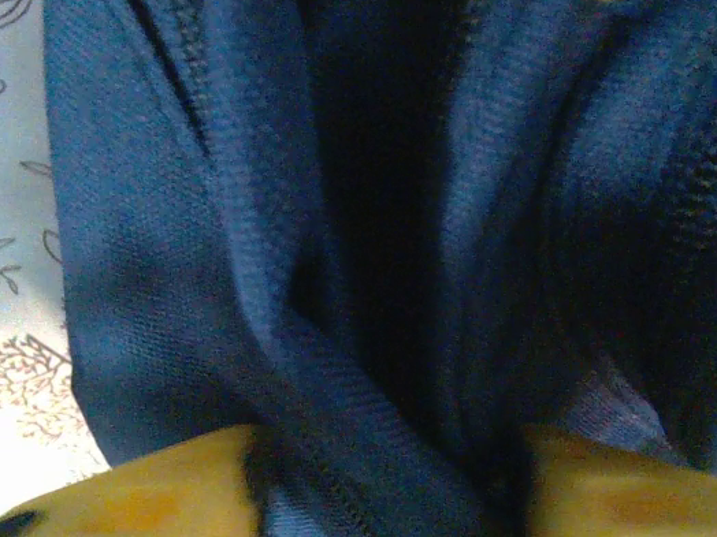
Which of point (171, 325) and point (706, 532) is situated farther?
point (171, 325)

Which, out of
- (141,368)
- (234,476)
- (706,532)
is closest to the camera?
(706,532)

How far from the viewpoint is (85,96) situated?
0.278ft

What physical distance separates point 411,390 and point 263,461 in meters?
0.029

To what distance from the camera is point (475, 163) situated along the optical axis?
8.2 centimetres

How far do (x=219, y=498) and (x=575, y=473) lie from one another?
48 mm

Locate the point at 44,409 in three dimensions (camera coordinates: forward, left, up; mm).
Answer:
(121, 70, -31)

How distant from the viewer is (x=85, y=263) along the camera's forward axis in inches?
3.76

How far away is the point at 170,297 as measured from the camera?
0.093 m

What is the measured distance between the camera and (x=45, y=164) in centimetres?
10.4

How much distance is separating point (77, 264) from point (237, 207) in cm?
4.3

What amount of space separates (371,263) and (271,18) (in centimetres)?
4.6

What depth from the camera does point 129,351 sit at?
0.098m

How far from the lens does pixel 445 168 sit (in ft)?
0.281

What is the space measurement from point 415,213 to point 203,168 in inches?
1.42

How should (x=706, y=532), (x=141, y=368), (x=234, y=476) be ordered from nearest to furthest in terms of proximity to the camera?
(x=706, y=532) < (x=234, y=476) < (x=141, y=368)

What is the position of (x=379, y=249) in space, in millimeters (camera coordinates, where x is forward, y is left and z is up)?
(99, -4, 4)

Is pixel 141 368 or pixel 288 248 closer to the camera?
pixel 288 248

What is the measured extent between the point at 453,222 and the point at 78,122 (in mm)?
63

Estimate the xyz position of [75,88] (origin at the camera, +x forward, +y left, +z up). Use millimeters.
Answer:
(85, 45, 29)

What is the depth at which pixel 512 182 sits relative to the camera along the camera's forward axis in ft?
0.276

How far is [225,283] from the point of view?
0.090 m
